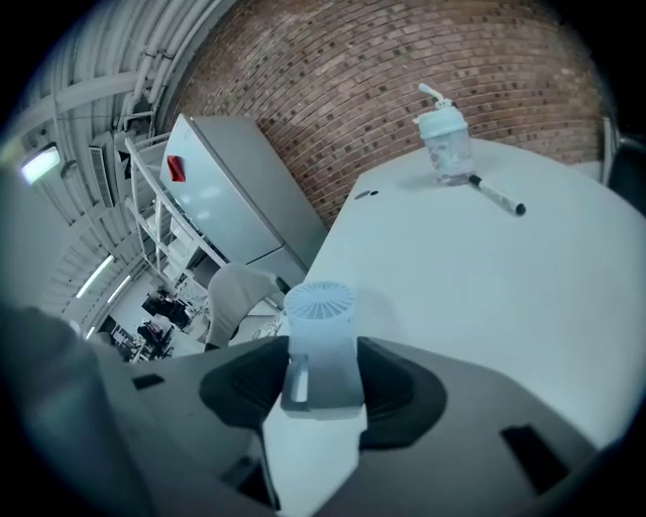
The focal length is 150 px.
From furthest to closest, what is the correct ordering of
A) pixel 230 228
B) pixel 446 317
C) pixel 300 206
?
1. pixel 300 206
2. pixel 230 228
3. pixel 446 317

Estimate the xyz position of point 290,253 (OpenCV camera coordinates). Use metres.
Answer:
(-0.185, -0.040, 0.811)

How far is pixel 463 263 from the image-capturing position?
0.134m

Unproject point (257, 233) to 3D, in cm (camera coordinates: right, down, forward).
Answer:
(-34.6, -14.4, 74.9)

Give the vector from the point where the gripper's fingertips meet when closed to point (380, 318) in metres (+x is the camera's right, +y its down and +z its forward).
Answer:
(0.066, 0.008, 0.045)

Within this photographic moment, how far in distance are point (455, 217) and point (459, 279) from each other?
11.9 cm

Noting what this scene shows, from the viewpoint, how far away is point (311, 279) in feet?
0.918

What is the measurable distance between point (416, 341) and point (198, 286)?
6.930 feet

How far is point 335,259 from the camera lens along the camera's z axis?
0.936 feet

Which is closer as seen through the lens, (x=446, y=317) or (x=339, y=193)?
(x=446, y=317)

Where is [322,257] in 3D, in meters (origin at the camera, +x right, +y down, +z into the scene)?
(-0.004, -0.007, 0.317)

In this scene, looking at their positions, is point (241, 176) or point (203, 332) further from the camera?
point (203, 332)

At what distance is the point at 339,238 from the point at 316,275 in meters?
0.109

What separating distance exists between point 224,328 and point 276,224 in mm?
627

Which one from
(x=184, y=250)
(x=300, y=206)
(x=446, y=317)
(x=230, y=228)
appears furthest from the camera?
(x=184, y=250)

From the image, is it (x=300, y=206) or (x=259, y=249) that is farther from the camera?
(x=300, y=206)

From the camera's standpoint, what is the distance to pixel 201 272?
1562mm

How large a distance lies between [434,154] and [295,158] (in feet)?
3.431

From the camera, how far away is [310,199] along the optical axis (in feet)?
3.949

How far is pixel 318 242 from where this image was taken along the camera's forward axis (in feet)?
3.583

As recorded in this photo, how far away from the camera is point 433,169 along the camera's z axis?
1.148 ft

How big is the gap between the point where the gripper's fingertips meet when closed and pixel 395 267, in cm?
13.8

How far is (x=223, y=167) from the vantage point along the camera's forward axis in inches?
21.93

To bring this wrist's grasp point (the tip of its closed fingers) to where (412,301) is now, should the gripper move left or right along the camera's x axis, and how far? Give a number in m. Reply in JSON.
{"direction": "right", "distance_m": 0.099}

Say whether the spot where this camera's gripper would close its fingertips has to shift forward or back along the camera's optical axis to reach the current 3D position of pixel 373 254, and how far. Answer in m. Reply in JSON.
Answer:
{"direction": "forward", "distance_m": 0.127}

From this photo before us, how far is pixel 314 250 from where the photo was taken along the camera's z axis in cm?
102.1

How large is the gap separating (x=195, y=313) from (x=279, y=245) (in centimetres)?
345.8
